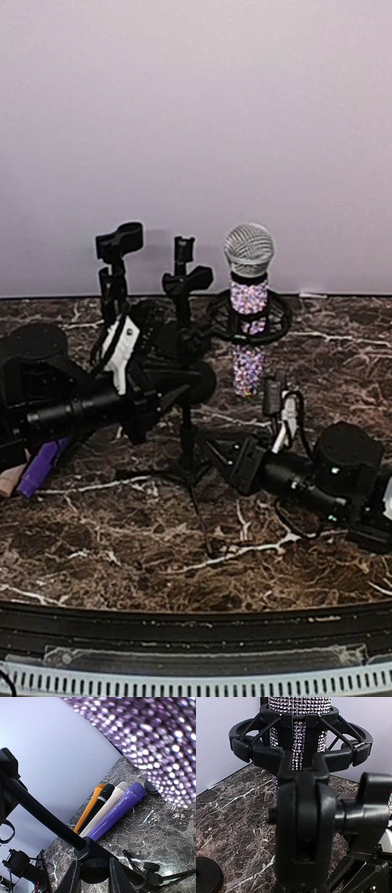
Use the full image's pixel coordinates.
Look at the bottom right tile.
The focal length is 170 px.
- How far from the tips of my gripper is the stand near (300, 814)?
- The gap is 6.5 cm.
